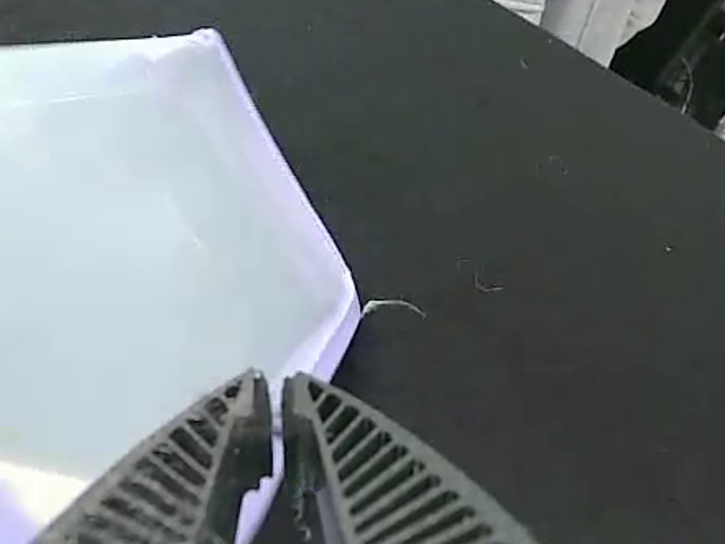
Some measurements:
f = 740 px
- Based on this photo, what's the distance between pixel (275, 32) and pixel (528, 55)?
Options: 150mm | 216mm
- 150mm
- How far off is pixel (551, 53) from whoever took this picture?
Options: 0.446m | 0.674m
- 0.446m
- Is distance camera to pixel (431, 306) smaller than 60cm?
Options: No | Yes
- Yes
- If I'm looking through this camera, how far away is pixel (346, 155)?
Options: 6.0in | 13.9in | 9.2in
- 13.9in
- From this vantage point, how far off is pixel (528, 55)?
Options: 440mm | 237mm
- 440mm
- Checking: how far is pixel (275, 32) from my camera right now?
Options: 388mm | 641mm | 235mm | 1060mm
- 388mm
